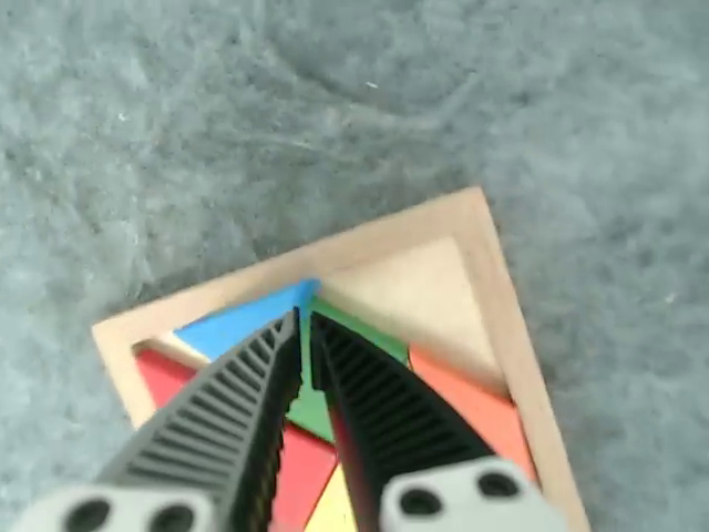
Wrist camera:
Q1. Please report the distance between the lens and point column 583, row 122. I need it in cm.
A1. 14.2 cm.

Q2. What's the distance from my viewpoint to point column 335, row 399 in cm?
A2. 10.2 cm.

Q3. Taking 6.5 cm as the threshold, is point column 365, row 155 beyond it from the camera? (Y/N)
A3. Y.

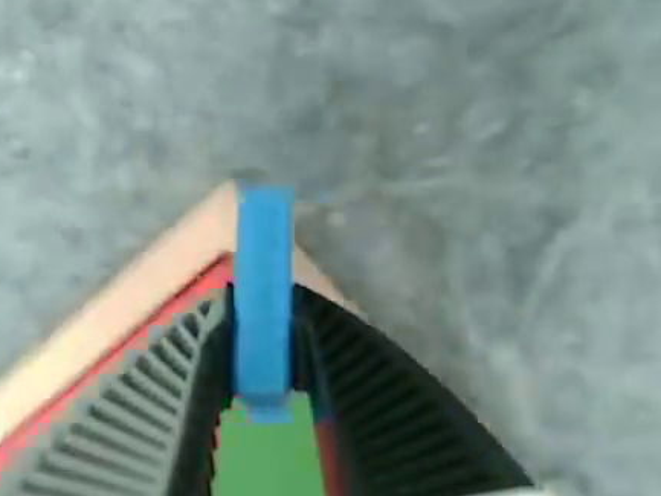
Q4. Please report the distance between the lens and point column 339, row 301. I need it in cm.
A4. 16.9 cm.

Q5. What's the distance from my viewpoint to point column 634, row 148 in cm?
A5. 16.9 cm.

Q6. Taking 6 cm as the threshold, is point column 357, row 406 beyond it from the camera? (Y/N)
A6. Y.

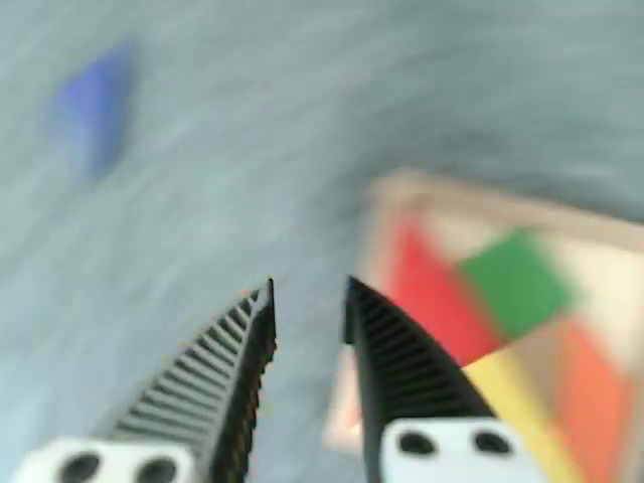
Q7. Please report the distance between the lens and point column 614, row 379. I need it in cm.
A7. 18.1 cm.

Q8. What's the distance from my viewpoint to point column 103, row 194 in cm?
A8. 21.9 cm.

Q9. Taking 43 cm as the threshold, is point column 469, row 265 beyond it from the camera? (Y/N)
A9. N.

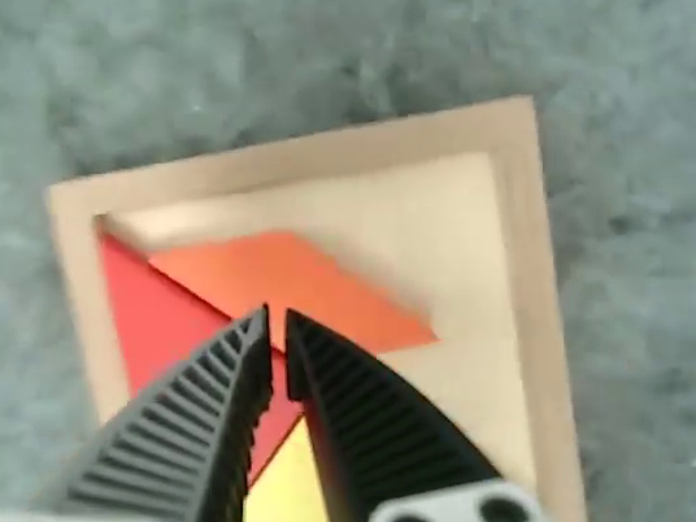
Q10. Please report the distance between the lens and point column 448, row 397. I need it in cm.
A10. 16.2 cm.

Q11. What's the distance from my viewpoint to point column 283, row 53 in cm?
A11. 15.4 cm.

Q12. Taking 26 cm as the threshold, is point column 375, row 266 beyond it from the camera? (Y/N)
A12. N.

